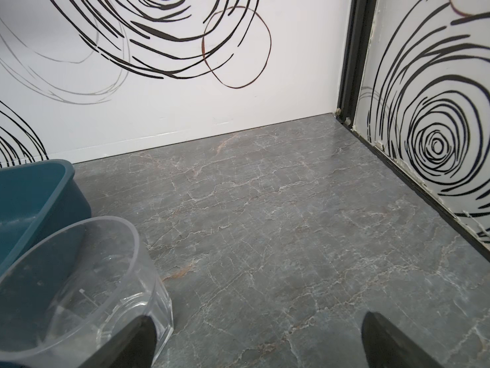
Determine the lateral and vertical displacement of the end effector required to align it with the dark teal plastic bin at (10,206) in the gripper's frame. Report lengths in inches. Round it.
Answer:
Go 12 inches to the left and 2 inches down.
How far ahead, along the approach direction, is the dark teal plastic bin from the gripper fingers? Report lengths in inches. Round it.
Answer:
8 inches along the approach axis.
